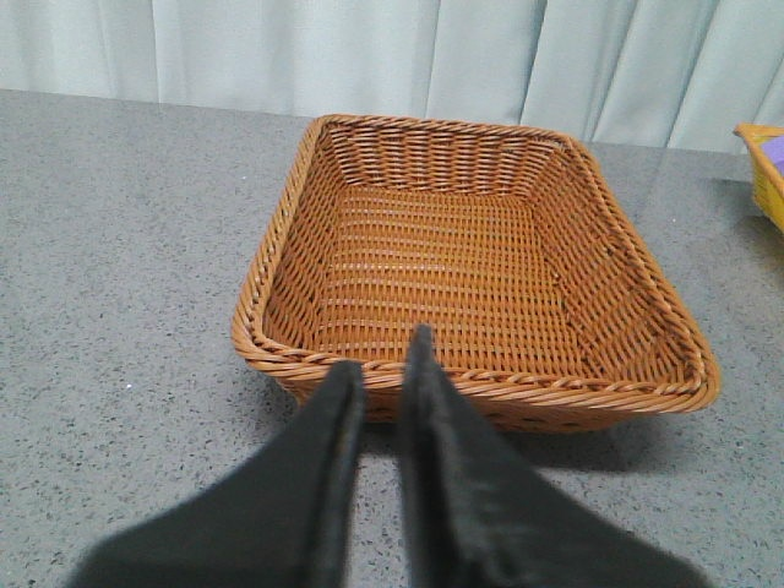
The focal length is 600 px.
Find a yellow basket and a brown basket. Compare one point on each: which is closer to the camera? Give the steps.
Yellow basket: pixel (752, 137), depth ≈ 57.7 cm
Brown basket: pixel (488, 233), depth ≈ 50.1 cm
Comparison: 50.1 < 57.7
Answer: brown basket
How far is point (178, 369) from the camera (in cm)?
35.5
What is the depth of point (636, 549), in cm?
6.3
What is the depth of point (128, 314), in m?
0.39
